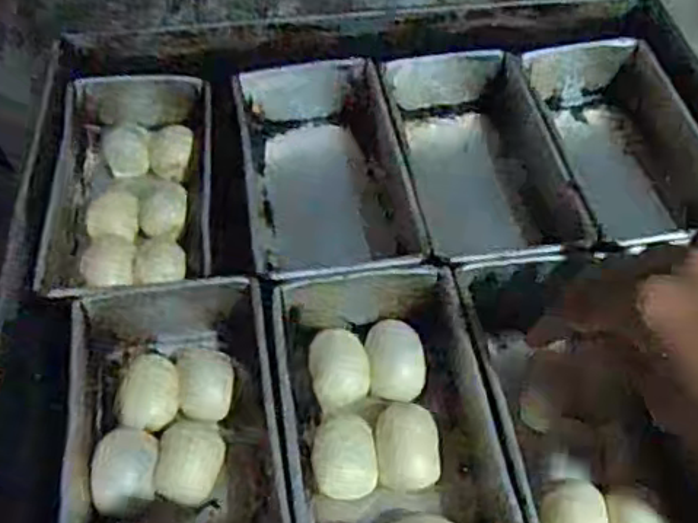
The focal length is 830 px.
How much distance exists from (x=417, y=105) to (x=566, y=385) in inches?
10.90

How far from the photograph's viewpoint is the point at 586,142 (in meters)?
0.615

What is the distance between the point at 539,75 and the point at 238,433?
1.171 feet

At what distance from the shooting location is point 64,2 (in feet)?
3.946

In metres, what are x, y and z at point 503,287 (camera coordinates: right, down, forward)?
(0.089, 0.015, 0.472)

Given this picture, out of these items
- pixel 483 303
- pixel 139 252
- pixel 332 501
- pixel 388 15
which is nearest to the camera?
pixel 332 501

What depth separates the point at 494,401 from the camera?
407mm

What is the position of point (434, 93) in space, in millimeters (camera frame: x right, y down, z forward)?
(66, -127, 636)

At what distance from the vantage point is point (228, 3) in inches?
49.15

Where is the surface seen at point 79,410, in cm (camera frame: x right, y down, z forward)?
(-13.2, 7.4, 41.3)

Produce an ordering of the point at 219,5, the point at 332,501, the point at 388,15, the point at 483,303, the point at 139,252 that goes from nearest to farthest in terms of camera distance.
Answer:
the point at 332,501 → the point at 483,303 → the point at 139,252 → the point at 388,15 → the point at 219,5

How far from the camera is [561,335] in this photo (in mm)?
461

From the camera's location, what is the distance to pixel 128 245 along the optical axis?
1.753ft

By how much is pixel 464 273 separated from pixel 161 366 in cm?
17.6

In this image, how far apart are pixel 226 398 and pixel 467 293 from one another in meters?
0.145

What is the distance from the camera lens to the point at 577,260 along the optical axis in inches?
18.96

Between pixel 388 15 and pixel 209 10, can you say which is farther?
pixel 209 10

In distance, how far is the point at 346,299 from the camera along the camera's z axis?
0.503 metres

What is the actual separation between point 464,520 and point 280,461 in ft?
0.336

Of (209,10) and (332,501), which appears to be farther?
(209,10)

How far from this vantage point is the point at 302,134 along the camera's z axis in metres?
0.629

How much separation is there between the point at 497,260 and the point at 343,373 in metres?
0.110
